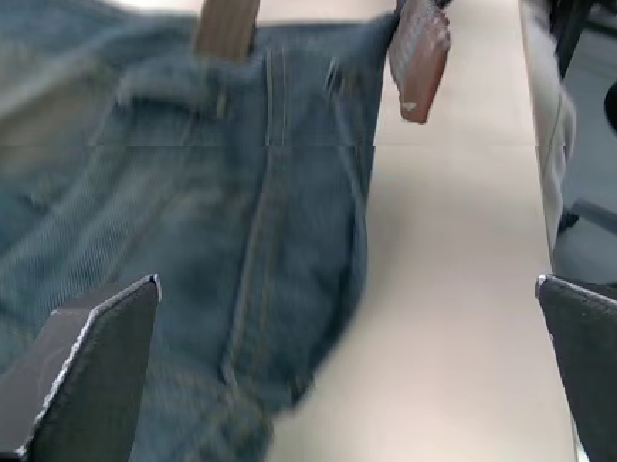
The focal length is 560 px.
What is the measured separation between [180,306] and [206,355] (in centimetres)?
2.1

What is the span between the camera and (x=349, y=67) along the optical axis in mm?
279

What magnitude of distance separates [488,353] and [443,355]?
0.059ft

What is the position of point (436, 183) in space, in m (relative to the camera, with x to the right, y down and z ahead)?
(0.063, -0.024, 0.281)

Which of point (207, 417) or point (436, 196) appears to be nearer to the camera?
point (207, 417)

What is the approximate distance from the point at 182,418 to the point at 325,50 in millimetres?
205

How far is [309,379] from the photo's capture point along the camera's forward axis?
0.196m

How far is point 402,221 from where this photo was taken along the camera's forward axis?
260mm

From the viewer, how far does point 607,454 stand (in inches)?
3.10

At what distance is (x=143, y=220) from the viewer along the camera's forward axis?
21.7cm

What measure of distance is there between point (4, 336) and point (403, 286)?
0.149 m

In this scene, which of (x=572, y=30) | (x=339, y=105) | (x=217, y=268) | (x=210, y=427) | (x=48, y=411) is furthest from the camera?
(x=572, y=30)

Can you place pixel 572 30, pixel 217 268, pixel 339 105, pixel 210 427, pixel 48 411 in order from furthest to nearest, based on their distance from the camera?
1. pixel 572 30
2. pixel 339 105
3. pixel 217 268
4. pixel 210 427
5. pixel 48 411

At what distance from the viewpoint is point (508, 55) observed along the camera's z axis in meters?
0.382

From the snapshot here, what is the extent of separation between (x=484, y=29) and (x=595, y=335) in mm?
371

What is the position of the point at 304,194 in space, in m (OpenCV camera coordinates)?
(-0.002, -0.015, 0.236)

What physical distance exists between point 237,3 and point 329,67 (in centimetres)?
9.4

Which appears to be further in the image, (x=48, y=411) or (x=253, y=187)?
(x=253, y=187)

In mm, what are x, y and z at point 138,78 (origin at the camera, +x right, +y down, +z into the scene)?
(-81, -73, 270)

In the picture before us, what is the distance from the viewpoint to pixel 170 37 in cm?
34.2

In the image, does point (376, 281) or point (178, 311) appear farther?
point (376, 281)

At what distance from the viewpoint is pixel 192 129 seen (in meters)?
0.267

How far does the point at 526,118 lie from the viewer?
13.00 inches
